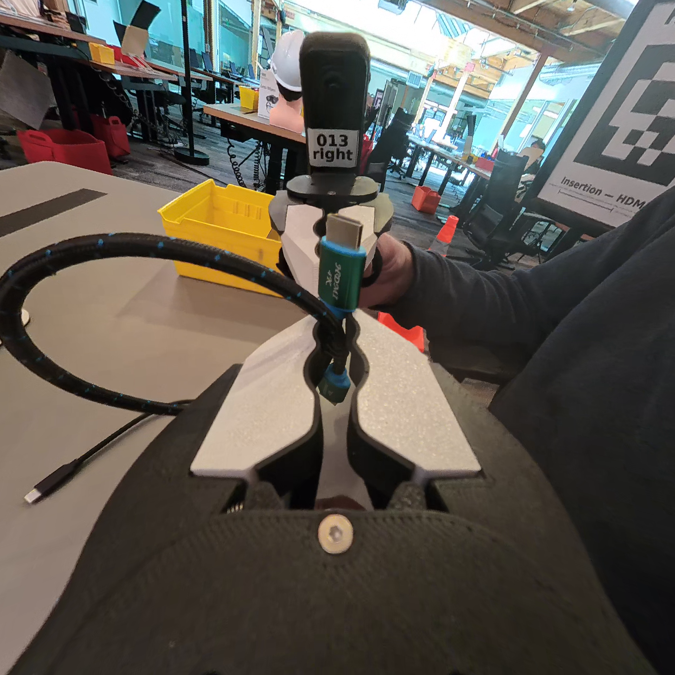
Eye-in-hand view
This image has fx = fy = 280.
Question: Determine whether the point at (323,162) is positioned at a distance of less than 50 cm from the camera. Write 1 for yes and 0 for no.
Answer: 1

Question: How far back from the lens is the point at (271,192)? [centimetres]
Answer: Close to 179.7 cm.

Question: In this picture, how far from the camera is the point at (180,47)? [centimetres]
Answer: It's about 467.6 cm away.

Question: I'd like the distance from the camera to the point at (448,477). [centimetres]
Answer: Roughly 6.2 cm from the viewpoint.

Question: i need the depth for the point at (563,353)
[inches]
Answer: Approximately 11.2 in.

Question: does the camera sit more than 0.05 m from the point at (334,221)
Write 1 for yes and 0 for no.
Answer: 1

